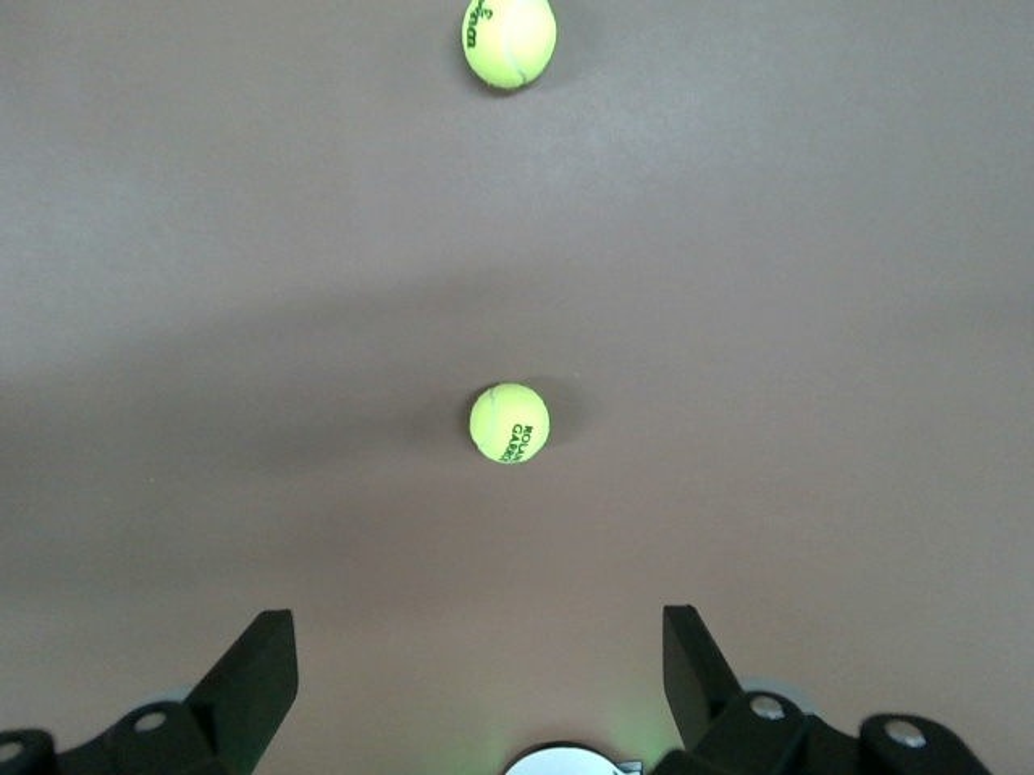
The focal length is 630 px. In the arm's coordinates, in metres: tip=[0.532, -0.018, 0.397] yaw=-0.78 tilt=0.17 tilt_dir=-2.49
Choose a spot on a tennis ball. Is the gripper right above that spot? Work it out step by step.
Tennis ball: at (508, 33)
Going straight down, the gripper lands at: (513, 329)
Offset right in the image ≈ 0.000 m
Offset up in the image ≈ 0.220 m
Image right, in the arm's axes = (cos(yaw), sin(yaw)) = (cos(-0.78), sin(-0.78)) = (0.711, -0.703)
Image up, in the arm's axes = (-sin(yaw), cos(yaw)) = (0.703, 0.711)
Move = offset right × image right + offset up × image up = 0.000 × (0.711, -0.703) + 0.220 × (0.703, 0.711) = (0.155, 0.156) m
New position = tip + move = (0.532, -0.018) + (0.155, 0.156) = (0.687, 0.138) m
Distance to move = √(0.155² + 0.156²) = 0.220 m
Lined up (within 0.02 m)? 0.220 ≥ 0.02, so no
